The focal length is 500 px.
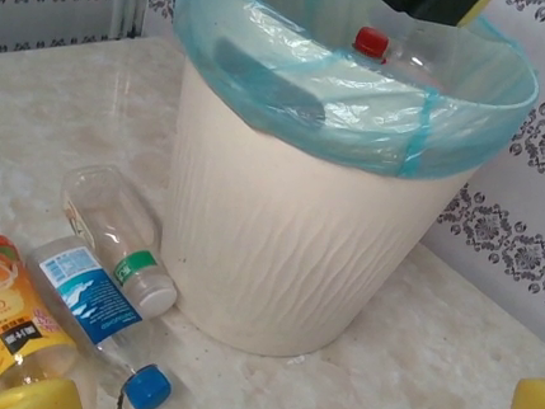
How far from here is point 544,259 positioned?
58.5 centimetres

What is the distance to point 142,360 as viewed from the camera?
0.395 m

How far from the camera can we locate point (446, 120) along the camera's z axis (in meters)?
0.281

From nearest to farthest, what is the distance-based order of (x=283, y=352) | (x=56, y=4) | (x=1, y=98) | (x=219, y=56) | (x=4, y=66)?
(x=219, y=56) < (x=283, y=352) < (x=1, y=98) < (x=4, y=66) < (x=56, y=4)

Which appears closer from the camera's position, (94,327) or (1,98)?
(94,327)

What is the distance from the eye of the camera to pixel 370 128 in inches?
11.10

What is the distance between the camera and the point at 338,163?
30.1cm

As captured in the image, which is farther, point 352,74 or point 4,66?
point 4,66

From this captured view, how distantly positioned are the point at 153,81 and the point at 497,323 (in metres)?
0.591

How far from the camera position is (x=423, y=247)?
66.8 centimetres

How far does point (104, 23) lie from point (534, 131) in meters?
0.718

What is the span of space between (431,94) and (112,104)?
529 mm

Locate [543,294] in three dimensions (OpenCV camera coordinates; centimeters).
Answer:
(33.5, 11.1, 59.8)

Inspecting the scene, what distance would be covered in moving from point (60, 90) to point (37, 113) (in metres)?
0.066

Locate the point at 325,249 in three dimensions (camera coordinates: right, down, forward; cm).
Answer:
(3.9, 3.3, 36.0)

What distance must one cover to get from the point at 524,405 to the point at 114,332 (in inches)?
13.35

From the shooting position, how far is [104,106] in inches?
27.04

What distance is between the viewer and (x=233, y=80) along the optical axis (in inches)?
11.58

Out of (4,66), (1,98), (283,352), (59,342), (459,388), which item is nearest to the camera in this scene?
(59,342)

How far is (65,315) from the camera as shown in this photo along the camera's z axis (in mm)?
395

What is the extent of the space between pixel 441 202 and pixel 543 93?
271 mm

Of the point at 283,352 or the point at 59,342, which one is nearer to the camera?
the point at 59,342

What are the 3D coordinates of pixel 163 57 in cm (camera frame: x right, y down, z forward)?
(-18.0, -24.2, 83.8)
